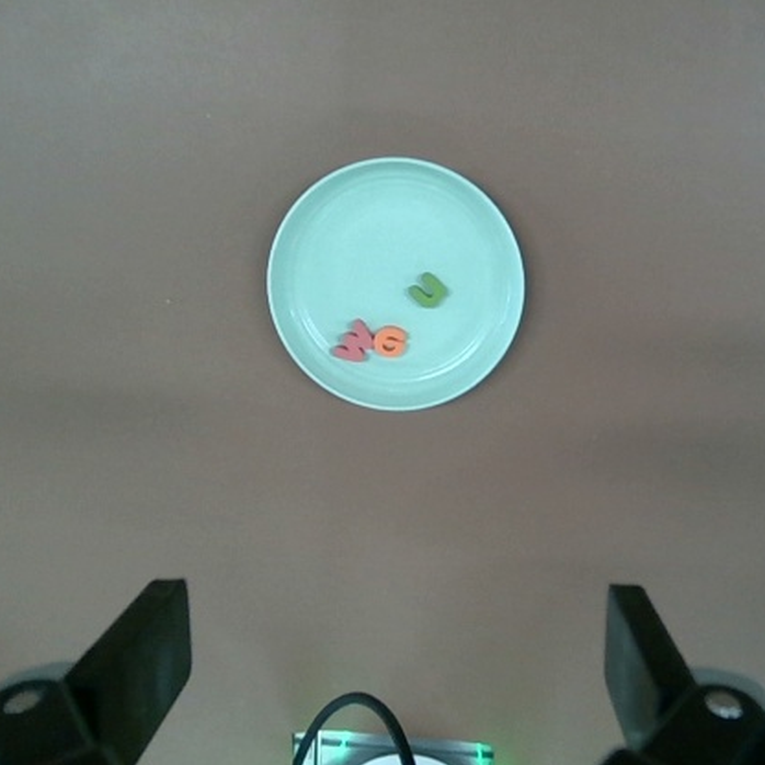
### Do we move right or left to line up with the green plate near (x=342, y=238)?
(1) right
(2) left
2

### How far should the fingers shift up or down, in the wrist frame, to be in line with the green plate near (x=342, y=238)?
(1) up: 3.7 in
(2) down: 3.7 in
1

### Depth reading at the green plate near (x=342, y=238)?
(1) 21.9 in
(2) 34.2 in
1

